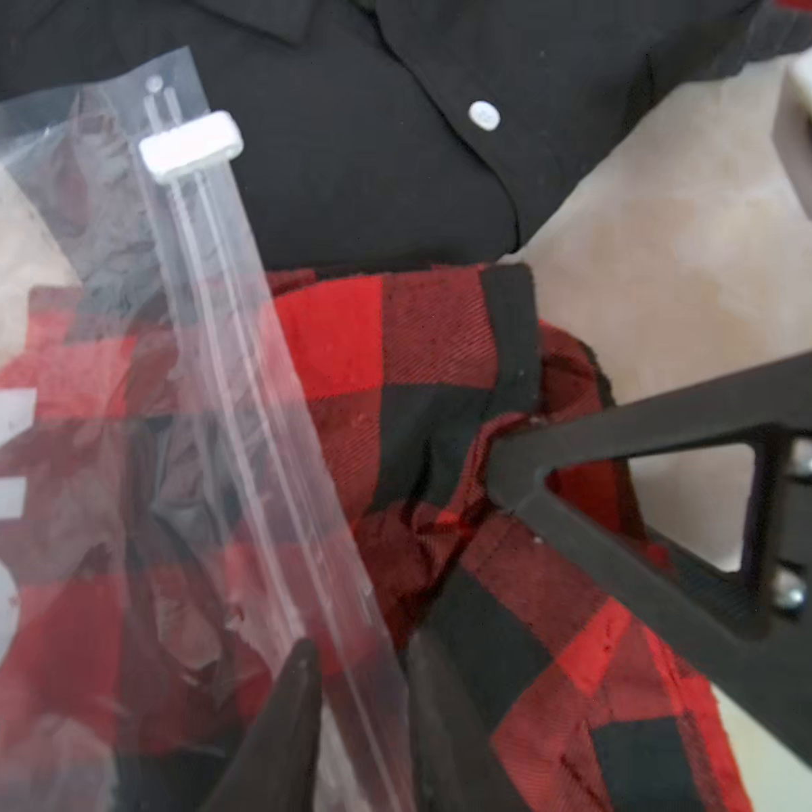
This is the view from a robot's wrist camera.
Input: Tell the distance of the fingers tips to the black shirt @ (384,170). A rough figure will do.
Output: Roughly 14 centimeters
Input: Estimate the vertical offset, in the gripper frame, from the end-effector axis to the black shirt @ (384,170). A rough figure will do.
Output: Up 8 centimeters
